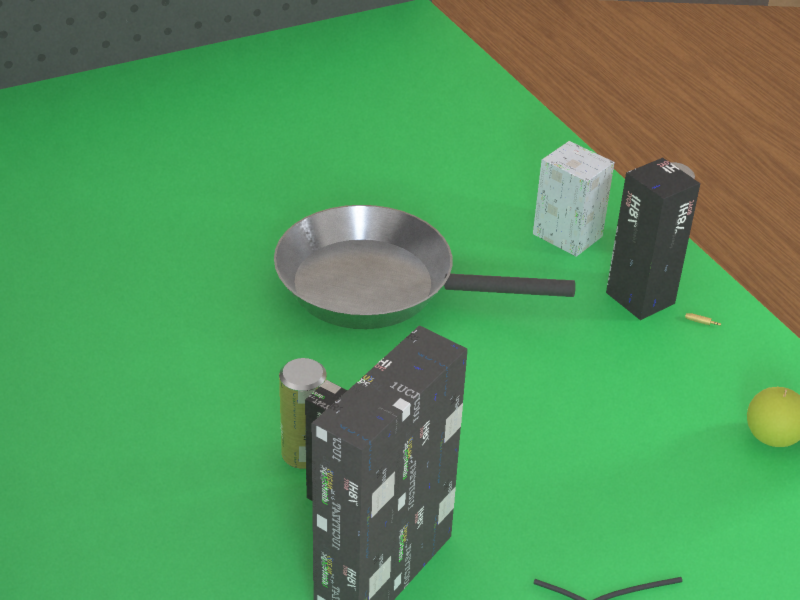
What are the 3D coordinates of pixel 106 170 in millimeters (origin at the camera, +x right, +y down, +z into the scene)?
(-440, -194, 2062)

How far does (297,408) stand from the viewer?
1.54 metres

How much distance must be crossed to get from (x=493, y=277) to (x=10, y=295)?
0.64 metres

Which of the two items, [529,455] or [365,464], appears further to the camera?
[529,455]

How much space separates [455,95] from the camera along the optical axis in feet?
7.42

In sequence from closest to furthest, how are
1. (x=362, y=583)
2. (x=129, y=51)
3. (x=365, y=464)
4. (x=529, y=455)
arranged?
(x=365, y=464)
(x=362, y=583)
(x=529, y=455)
(x=129, y=51)

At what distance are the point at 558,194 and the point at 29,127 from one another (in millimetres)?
842

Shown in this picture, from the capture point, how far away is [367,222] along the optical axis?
1.94 m

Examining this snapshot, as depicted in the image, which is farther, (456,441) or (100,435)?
(100,435)

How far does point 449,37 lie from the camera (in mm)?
2410

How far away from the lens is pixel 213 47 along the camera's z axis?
235.5 centimetres

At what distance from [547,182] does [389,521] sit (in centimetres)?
69.6

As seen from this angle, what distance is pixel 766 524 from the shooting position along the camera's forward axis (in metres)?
1.57

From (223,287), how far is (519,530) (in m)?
0.56

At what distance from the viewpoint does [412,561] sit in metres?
1.47

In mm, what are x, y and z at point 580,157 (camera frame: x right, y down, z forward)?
(249, -197, 1899)

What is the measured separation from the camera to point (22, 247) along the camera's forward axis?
6.273ft

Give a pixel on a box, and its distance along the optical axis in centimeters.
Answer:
(652, 237), 175.2 centimeters

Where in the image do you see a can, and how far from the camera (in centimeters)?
(293, 406), 154.0 centimeters
